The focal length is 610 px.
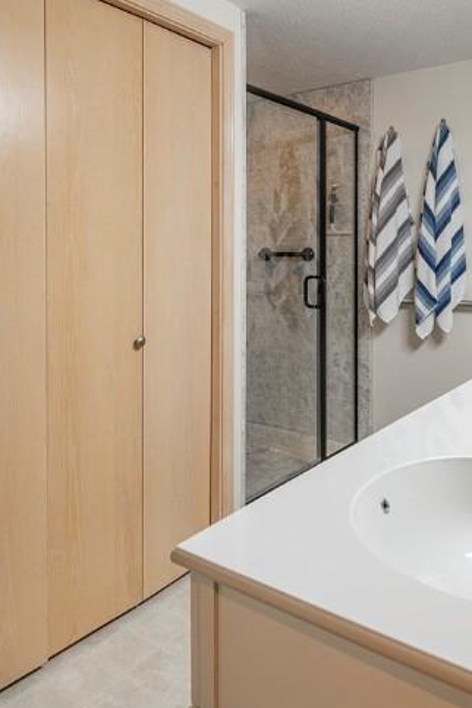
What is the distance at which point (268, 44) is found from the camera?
2604mm

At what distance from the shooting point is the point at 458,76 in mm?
2924

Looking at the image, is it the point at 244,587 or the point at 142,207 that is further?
the point at 142,207

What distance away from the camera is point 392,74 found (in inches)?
122

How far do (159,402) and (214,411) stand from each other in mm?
302

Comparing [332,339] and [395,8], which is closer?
[395,8]

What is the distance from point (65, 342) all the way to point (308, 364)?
5.66ft

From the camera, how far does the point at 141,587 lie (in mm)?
2120

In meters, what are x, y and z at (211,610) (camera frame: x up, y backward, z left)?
(-0.34, -0.85, 0.03)

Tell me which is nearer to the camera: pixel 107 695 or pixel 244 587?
pixel 244 587

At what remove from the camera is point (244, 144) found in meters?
2.28

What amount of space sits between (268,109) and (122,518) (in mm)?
1944

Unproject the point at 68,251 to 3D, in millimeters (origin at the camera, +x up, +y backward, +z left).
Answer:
(298, -1714, 486)

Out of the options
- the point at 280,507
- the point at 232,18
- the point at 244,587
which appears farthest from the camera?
the point at 232,18

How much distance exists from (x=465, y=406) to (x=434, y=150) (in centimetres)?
186

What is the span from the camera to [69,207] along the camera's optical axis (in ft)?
5.57

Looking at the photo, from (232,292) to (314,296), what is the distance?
0.97 m

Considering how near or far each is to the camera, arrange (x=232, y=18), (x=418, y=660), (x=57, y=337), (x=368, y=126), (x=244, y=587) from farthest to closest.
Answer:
(x=368, y=126) > (x=232, y=18) > (x=57, y=337) > (x=244, y=587) > (x=418, y=660)

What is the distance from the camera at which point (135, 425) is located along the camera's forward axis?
6.62 feet

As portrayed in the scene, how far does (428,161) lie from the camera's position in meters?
3.04

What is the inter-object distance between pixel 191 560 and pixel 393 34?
246 centimetres

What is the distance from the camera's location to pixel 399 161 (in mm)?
3120

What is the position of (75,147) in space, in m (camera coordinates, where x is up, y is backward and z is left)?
(0.60, -1.69, 0.47)
